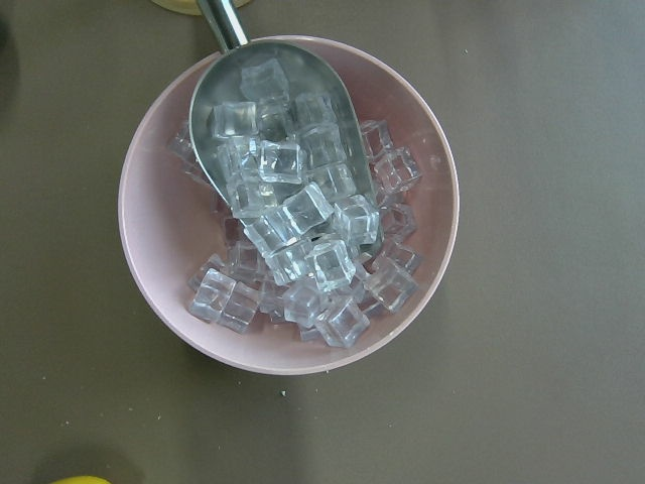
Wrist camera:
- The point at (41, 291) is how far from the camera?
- roughly 0.372 metres
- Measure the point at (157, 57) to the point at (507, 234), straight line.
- roughly 0.315 metres
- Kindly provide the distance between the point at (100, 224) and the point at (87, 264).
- roughly 0.034 metres
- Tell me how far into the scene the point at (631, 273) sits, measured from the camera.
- roughly 0.352 metres
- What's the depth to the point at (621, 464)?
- roughly 0.342 metres
